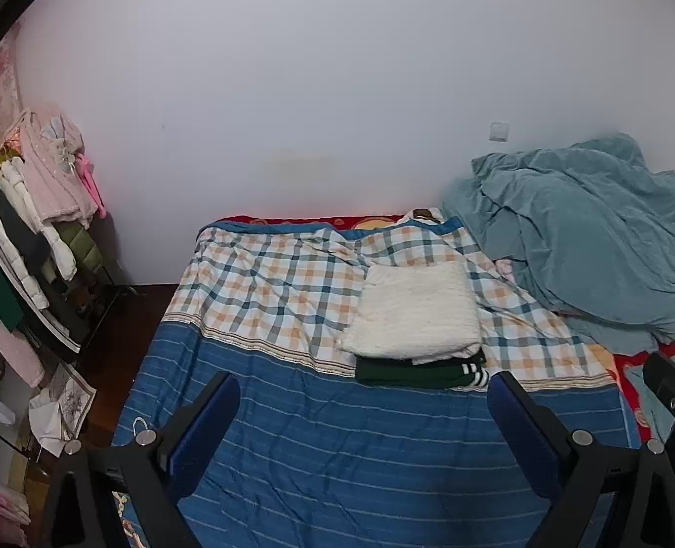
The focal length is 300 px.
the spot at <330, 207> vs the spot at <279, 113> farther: spot at <330, 207>
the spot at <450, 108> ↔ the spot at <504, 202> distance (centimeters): 43
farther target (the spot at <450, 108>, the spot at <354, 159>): spot at <354, 159>
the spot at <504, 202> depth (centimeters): 95
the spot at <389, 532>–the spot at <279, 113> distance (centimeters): 137
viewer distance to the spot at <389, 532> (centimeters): 43
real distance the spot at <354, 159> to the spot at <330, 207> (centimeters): 25
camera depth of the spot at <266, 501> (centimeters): 48
